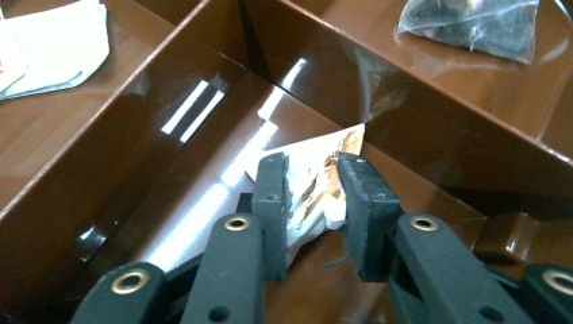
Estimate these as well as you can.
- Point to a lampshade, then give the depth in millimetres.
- I don't see the lampshade anywhere in the frame.
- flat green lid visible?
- no
